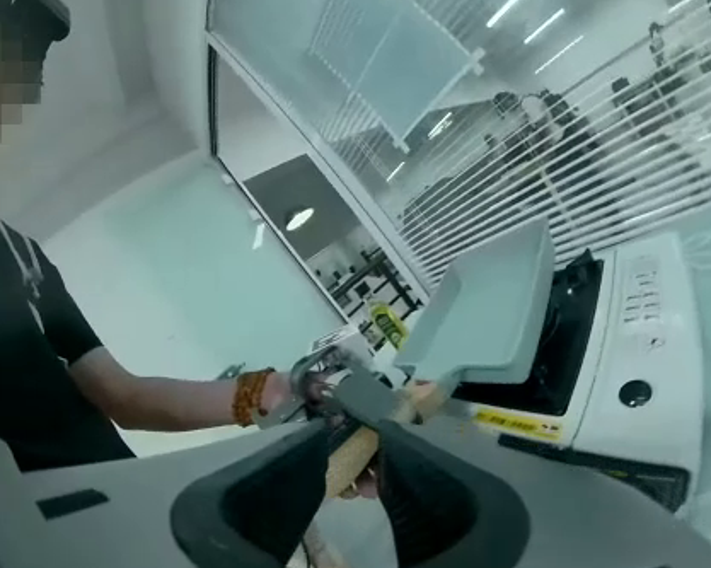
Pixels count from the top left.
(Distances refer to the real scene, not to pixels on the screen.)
### Report the point-to-point distance between pixel <558, 224> and pixel <433, 248>. Round it.
Approx. 37 centimeters.

### please estimate depth for pixel <127, 207>
Round it.
Approx. 136 centimeters.

### how far past pixel <462, 391> is pixel <357, 69>, depth-wise
Round it.
Approx. 36 centimeters.

